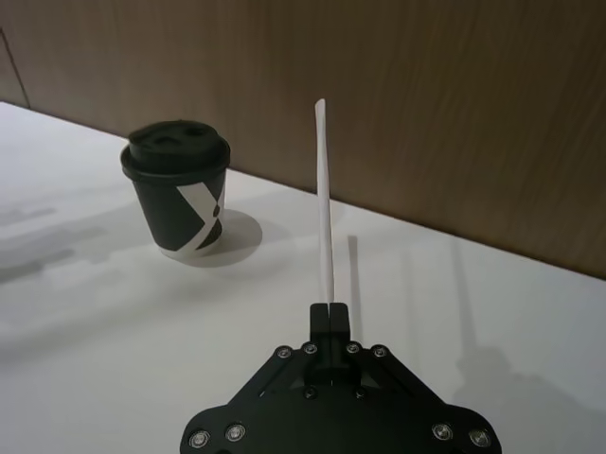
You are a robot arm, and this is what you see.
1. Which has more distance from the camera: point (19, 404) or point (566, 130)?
point (566, 130)
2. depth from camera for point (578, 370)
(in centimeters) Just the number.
28.1
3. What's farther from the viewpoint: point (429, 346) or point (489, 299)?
point (489, 299)
